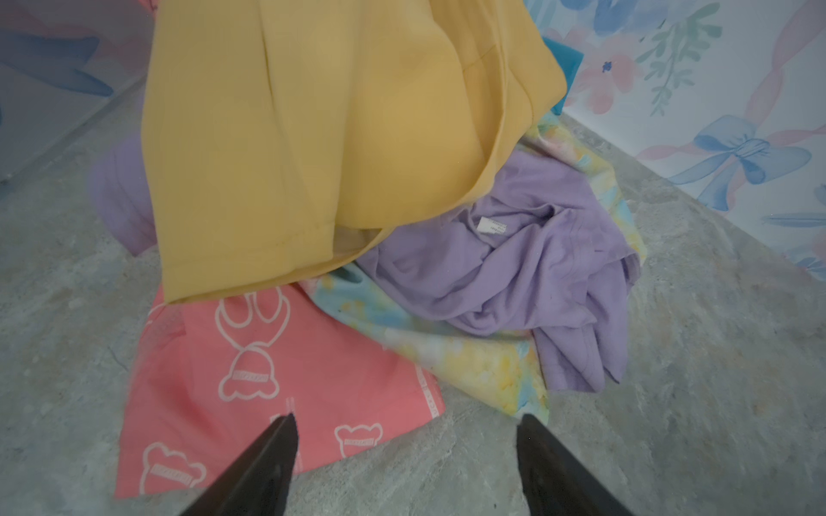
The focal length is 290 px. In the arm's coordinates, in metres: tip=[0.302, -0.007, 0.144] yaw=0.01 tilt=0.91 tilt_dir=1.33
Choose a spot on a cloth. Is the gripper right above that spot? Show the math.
Cloth: at (239, 360)
Going straight down, the gripper lands at: (354, 415)
Gap right in the picture ≈ -0.069 m
Gap up in the picture ≈ 0.028 m
Picture right, in the arm's axes = (cos(yaw), sin(yaw)) = (cos(0.01), sin(0.01)) = (1.000, 0.010)
Picture up, in the arm's axes = (-sin(yaw), cos(yaw)) = (-0.010, 1.000)
Move = gap right × picture right + gap up × picture up = -0.069 × (1.000, 0.010) + 0.028 × (-0.010, 1.000) = (-0.069, 0.027) m
Goal = tip + move = (0.302, -0.007) + (-0.069, 0.027) = (0.233, 0.020) m
Distance to move = √((-0.069)² + 0.027²) = 0.074 m
Lined up (within 0.02 m)? 0.074 ≥ 0.02, so no
